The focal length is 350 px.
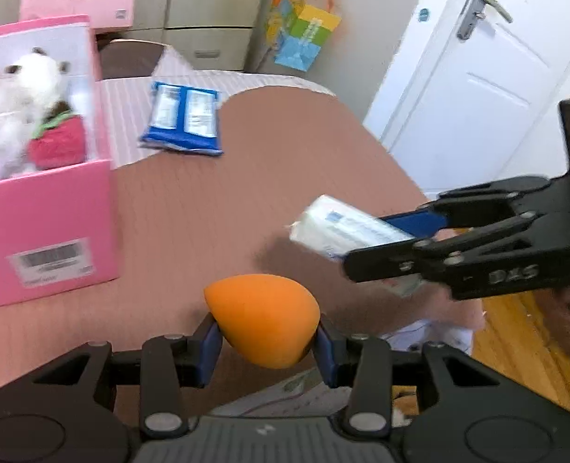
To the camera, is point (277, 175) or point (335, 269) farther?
point (277, 175)

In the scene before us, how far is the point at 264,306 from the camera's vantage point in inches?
5.38

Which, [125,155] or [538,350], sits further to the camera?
[538,350]

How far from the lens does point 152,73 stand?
1.666ft

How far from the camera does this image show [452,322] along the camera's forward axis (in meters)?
0.299

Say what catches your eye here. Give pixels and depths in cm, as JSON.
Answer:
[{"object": "open pink box", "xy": [2, 242], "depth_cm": 14.3}, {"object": "white door", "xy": [492, 69], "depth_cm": 83.2}, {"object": "orange egg-shaped sponge", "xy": [261, 319], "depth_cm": 13.4}, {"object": "blue wipes packet", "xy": [184, 117], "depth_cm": 35.4}]

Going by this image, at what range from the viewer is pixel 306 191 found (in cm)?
35.5

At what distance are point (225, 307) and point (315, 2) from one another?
0.905m

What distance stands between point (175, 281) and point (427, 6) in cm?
76.7

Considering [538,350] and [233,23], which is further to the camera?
[538,350]

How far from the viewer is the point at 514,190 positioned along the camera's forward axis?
0.199 meters

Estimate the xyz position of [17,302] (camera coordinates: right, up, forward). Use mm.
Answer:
(-183, -48, 184)

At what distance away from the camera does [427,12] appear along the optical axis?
0.624 meters

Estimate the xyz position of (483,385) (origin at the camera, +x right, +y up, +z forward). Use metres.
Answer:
(0.051, -0.038, 0.072)

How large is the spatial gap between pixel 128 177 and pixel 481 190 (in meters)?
0.294

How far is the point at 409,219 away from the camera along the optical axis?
226 millimetres

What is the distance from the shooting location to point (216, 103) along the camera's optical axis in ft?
1.319

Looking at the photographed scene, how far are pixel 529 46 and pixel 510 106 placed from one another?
0.832 ft
